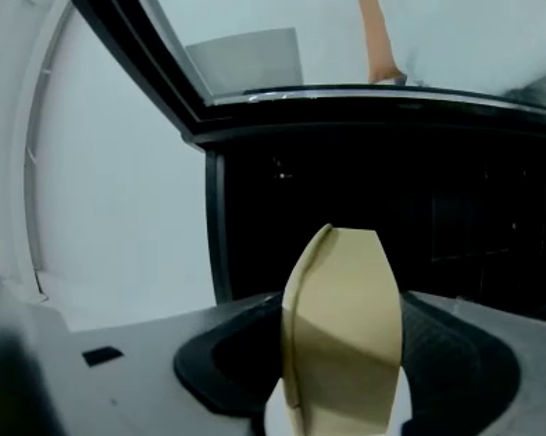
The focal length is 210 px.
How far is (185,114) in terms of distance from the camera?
235 mm

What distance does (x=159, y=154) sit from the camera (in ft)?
2.476

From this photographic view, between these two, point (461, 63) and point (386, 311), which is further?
point (461, 63)

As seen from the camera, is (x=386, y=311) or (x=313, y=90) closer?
(x=386, y=311)

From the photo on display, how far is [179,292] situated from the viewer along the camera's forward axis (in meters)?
0.795

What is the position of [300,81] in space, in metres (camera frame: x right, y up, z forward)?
(0.023, 0.150, 0.204)

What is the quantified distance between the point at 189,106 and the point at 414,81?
0.371 m

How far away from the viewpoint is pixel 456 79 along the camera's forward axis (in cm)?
19.2

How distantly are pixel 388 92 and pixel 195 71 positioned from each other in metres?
0.214

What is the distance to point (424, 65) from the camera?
23.6 centimetres

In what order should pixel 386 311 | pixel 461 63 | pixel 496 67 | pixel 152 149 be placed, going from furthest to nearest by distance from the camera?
pixel 152 149
pixel 461 63
pixel 496 67
pixel 386 311

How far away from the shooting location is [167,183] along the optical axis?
755 millimetres

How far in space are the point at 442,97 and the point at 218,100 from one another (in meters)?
0.267

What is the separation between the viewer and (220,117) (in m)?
0.246

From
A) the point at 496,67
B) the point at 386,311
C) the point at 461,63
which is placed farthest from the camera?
the point at 461,63

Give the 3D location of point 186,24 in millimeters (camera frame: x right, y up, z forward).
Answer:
(-91, 165, 147)

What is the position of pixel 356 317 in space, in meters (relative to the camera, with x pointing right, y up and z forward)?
(0.032, -0.043, 0.079)

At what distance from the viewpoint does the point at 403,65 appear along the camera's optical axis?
285mm

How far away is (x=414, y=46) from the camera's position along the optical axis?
0.789 ft

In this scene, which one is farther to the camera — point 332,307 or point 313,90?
point 313,90

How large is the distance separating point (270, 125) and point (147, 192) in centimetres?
72.3

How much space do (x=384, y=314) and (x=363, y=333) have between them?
1.2 cm

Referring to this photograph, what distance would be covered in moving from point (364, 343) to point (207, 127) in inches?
10.66
